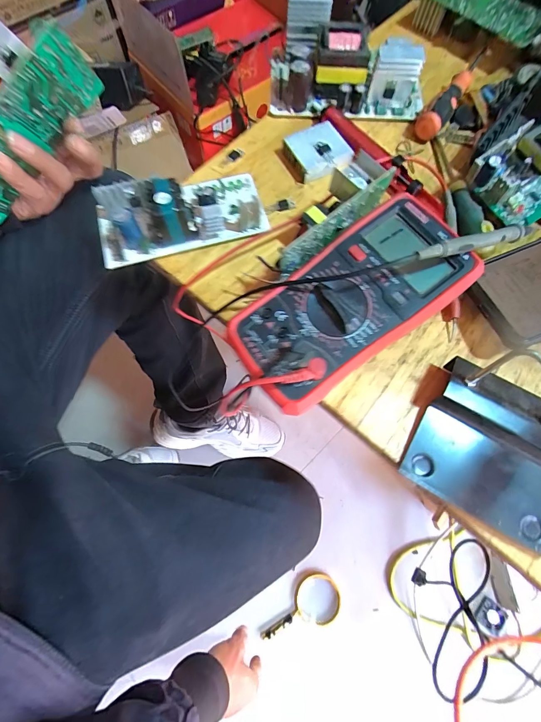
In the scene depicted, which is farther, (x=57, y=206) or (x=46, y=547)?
(x=57, y=206)

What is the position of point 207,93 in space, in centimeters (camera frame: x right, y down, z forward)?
(-13.3, -56.9, 70.7)

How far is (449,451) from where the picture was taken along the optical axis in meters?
0.25

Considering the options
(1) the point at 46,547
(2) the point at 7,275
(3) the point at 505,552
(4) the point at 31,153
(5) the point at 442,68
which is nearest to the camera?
(3) the point at 505,552

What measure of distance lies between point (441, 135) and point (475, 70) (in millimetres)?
109

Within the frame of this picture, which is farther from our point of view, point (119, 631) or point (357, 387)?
point (119, 631)

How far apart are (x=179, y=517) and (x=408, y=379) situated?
0.28m

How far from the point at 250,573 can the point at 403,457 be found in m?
0.23

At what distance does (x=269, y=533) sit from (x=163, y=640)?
5.41 inches

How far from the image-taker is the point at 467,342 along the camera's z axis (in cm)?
28.3

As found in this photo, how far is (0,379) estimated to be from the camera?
0.34m

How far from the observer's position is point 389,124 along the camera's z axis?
360 mm

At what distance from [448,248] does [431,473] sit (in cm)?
15.9

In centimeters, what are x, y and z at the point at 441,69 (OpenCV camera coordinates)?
(19.9, -33.8, 38.7)

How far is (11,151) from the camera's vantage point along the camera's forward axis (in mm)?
269

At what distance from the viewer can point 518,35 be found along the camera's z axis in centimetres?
36.8

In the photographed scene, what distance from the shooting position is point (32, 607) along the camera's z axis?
0.29m

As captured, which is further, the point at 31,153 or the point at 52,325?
the point at 52,325

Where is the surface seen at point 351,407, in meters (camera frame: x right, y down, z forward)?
(0.063, 0.036, 0.262)

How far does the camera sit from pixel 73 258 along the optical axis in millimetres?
368

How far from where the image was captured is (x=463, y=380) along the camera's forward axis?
239mm

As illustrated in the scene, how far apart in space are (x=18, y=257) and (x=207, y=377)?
13.20 inches

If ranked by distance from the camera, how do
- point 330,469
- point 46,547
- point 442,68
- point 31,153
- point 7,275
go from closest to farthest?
point 31,153, point 46,547, point 7,275, point 442,68, point 330,469
